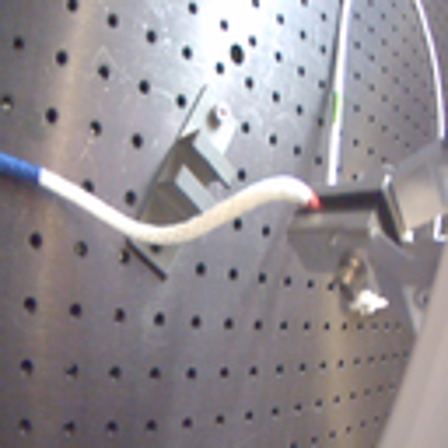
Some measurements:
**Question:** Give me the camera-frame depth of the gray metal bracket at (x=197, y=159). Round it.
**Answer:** The depth is 19 centimetres.

